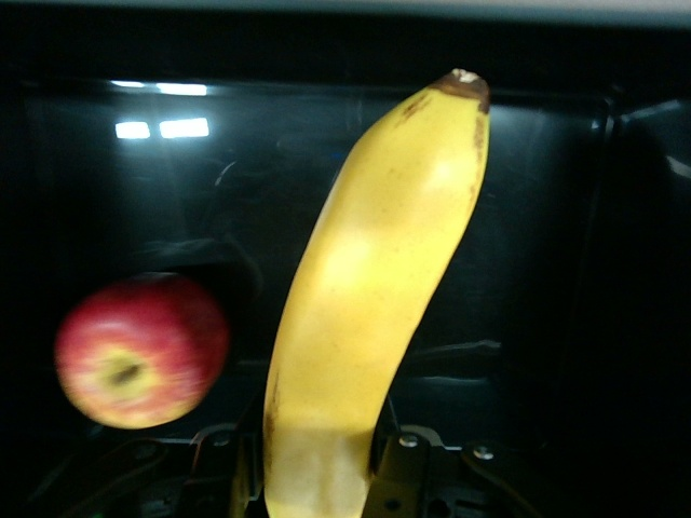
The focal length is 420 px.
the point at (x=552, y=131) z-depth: 215 mm
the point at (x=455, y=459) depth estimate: 118 mm
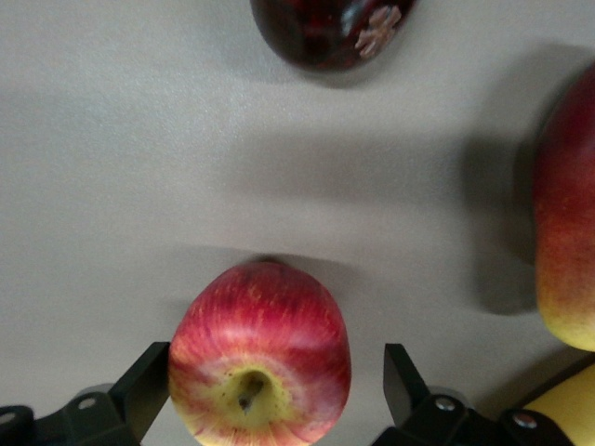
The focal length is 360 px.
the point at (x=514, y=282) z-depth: 176 mm
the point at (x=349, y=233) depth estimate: 175 mm
